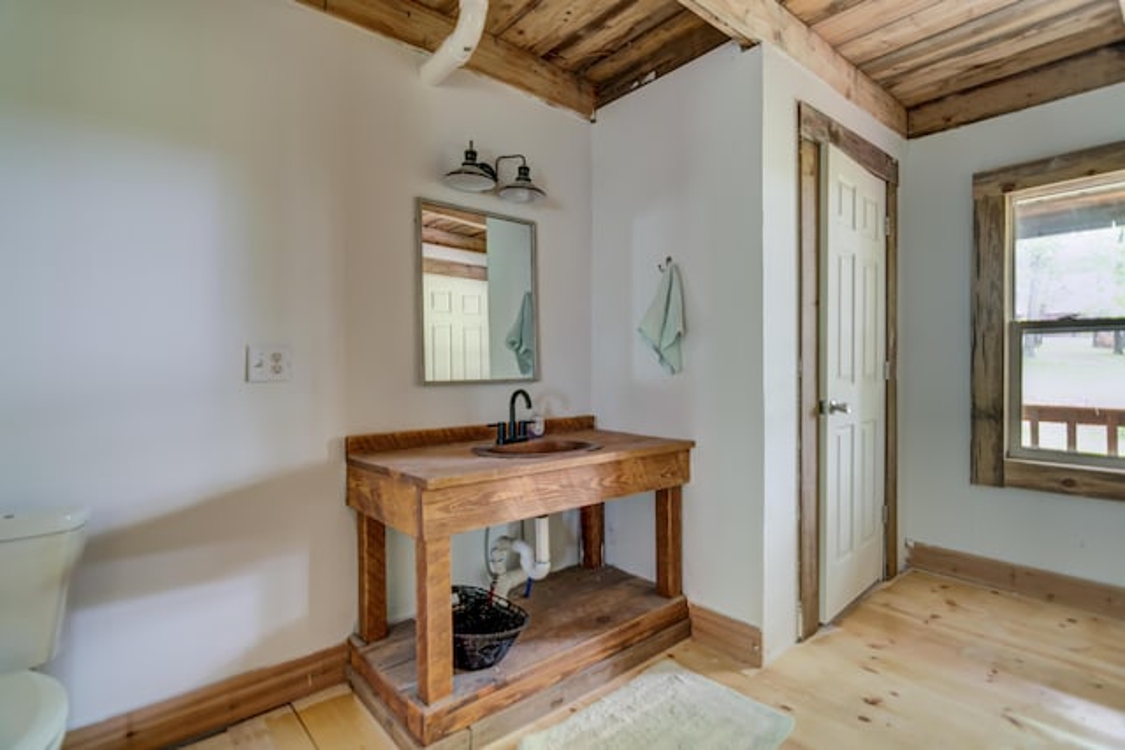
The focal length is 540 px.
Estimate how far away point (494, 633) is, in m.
1.89
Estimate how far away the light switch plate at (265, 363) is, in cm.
178.0
